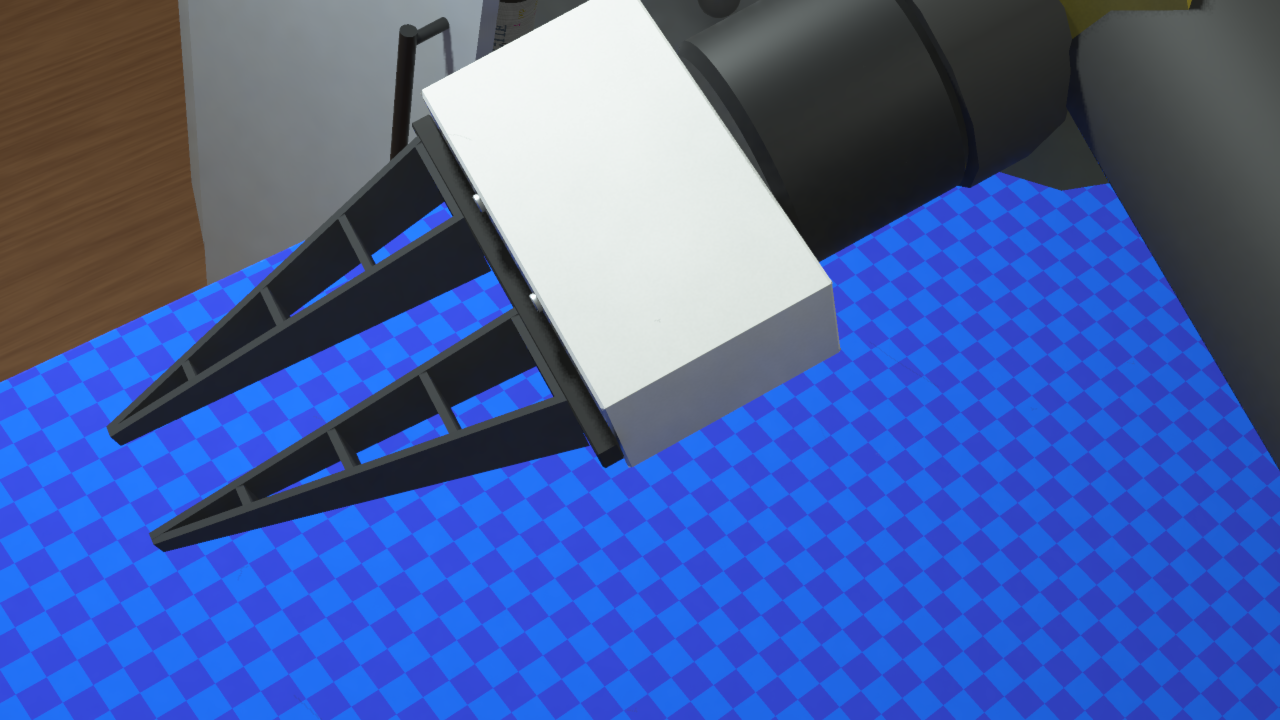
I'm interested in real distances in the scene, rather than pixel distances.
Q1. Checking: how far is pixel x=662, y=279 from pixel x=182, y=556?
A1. 31.6 centimeters.

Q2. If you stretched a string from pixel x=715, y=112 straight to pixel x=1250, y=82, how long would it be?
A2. 12.8 centimeters.

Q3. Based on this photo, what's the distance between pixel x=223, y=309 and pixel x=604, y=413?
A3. 36.1 centimeters.

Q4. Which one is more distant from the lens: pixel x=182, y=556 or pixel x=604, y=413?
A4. Pixel x=182, y=556.

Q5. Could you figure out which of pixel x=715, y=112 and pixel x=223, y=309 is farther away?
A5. Pixel x=223, y=309.

